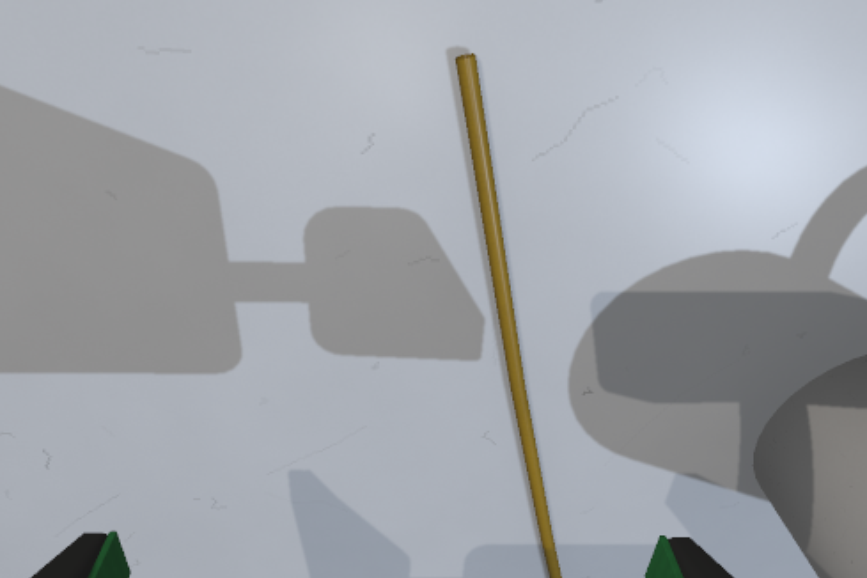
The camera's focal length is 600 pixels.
- Compute the lateral displacement of pixel (x=302, y=465) from the center of the fingertips. I need it in cm. Use a full sentence.
- The horizontal offset in the image from the tool tip to pixel (x=302, y=465) is 2.9 cm to the left.
- Does pixel (x=621, y=314) lie closer than 20 cm to the tips of the claw? Answer yes or no.
- Yes
- Should the TCP slide left or right to align with pixel (x=683, y=364)? Tell me briefly.
- Relative to my fingers, pixel (x=683, y=364) is on my right.
- What is the depth gap between the gripper fingertips and pixel (x=302, y=465), along the approach direction only, in cm? Use a full sentence.
- Only counting the approach direction, pixel (x=302, y=465) is forward of the fingertip plane by 5.3 cm.
